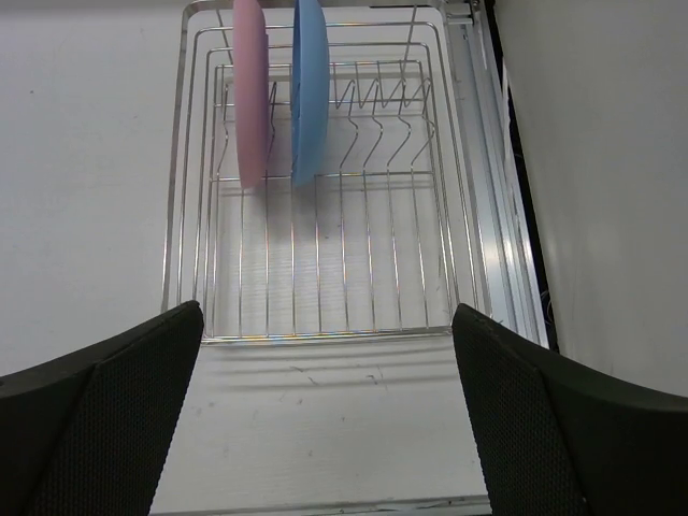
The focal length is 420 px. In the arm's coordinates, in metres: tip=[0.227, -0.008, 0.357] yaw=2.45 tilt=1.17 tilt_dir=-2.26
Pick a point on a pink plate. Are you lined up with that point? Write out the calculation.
Pink plate: pixel (249, 53)
Going straight down, the gripper lands at: (337, 364)
Gap right in the image ≈ -0.074 m
Gap up in the image ≈ 0.244 m
Image right, in the arm's axes = (cos(yaw), sin(yaw)) = (cos(2.45), sin(2.45)) = (-0.770, 0.638)
Image up, in the arm's axes = (-sin(yaw), cos(yaw)) = (-0.638, -0.770)
Move = gap right × image right + gap up × image up = -0.074 × (-0.770, 0.638) + 0.244 × (-0.638, -0.770) = (-0.099, -0.235) m
Goal = tip + move = (0.227, -0.008) + (-0.099, -0.235) = (0.128, -0.243) m
Length of the move = √((-0.099)² + (-0.235)²) = 0.255 m
Lined up (within 0.02 m)? 0.255 ≥ 0.02, so no
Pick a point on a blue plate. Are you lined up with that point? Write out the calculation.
Blue plate: pixel (309, 80)
Going straight down, the gripper lands at: (337, 364)
Gap right in the image ≈ -0.025 m
Gap up in the image ≈ 0.223 m
Image right, in the arm's axes = (cos(yaw), sin(yaw)) = (cos(2.45), sin(2.45)) = (-0.770, 0.638)
Image up, in the arm's axes = (-sin(yaw), cos(yaw)) = (-0.638, -0.770)
Move = gap right × image right + gap up × image up = -0.025 × (-0.770, 0.638) + 0.223 × (-0.638, -0.770) = (-0.123, -0.188) m
Goal = tip + move = (0.227, -0.008) + (-0.123, -0.188) = (0.104, -0.196) m
Length of the move = √((-0.123)² + (-0.188)²) = 0.225 m
Lined up (within 0.02 m)? 0.225 ≥ 0.02, so no
